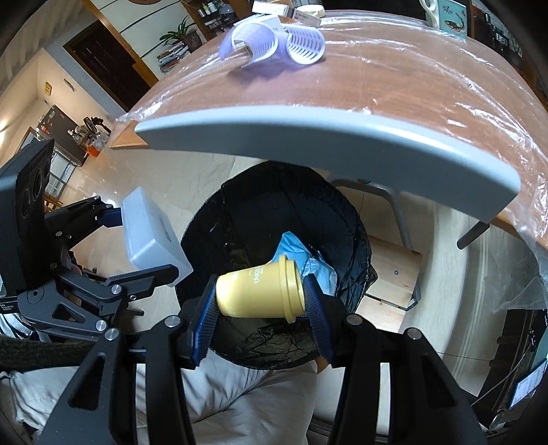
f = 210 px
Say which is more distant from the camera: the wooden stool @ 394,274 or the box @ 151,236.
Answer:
the wooden stool
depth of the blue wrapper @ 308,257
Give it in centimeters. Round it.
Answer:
32 centimeters
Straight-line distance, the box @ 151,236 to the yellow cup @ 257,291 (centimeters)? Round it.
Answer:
8 centimeters
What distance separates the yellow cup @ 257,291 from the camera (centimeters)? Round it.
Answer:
10 centimeters
